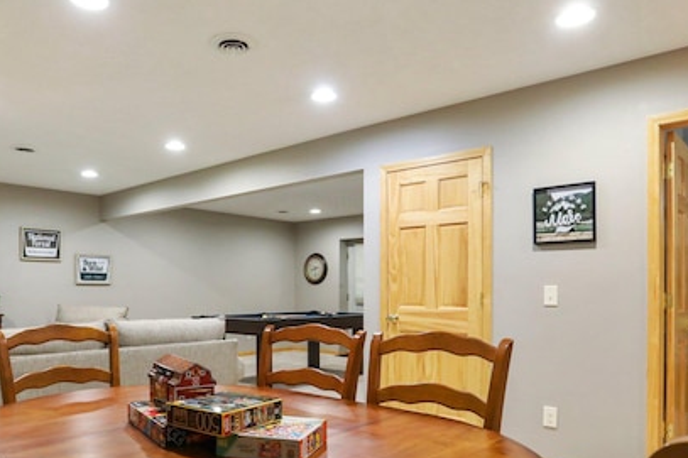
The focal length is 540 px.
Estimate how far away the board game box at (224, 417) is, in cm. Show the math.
Edges: (166, 414), (282, 414)
Real size: about 26.1 cm
Size in the image = 282 - 166 = 116 px
Distance = focal length * real size / size in the image = 540 * 26.1 / 116 = 121.5 cm
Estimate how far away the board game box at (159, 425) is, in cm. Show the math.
Edges: (131, 402), (205, 447)
Real size: about 20.0 cm
Size in the image = sqrt((205 - 131)^2 + (447 - 402)^2) = 87 px
Distance = focal length * real size / size in the image = 540 * 20.0 / 87 = 124.1 cm
